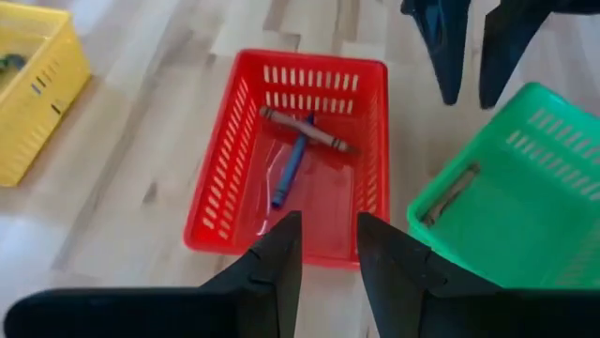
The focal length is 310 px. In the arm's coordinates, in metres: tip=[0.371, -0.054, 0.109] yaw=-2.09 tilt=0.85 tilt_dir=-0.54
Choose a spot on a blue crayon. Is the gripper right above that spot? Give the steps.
Blue crayon: pixel (284, 186)
Where the gripper would land: (318, 262)
Error right in the picture ≈ -0.021 m
Error up in the picture ≈ 0.064 m
Picture right, in the arm's axes = (cos(yaw), sin(yaw)) = (cos(-2.09), sin(-2.09)) = (-0.496, -0.868)
Picture up, in the arm's axes = (-sin(yaw), cos(yaw)) = (0.868, -0.496)
Move = error right × picture right + error up × picture up = -0.021 × (-0.496, -0.868) + 0.064 × (0.868, -0.496) = (0.066, -0.014) m
Goal = tip + move = (0.371, -0.054) + (0.066, -0.014) = (0.437, -0.068) m
Length of the move = √(0.066² + (-0.014)²) = 0.067 m
Lined up (within 0.02 m)? 0.067 ≥ 0.02, so no
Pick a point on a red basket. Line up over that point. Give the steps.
Red basket: pixel (301, 84)
Where the gripper would land: (318, 262)
Error right in the picture ≈ -0.010 m
Error up in the picture ≈ 0.142 m
Picture right, in the arm's axes = (cos(yaw), sin(yaw)) = (cos(-2.09), sin(-2.09)) = (-0.496, -0.868)
Picture up, in the arm's axes = (-sin(yaw), cos(yaw)) = (0.868, -0.496)
Move = error right × picture right + error up × picture up = -0.010 × (-0.496, -0.868) + 0.142 × (0.868, -0.496) = (0.128, -0.062) m
Goal = tip + move = (0.371, -0.054) + (0.128, -0.062) = (0.499, -0.116) m
Length of the move = √(0.128² + (-0.062)²) = 0.142 m
Lined up before moving (within 0.02 m)? 0.142 ≥ 0.02, so no
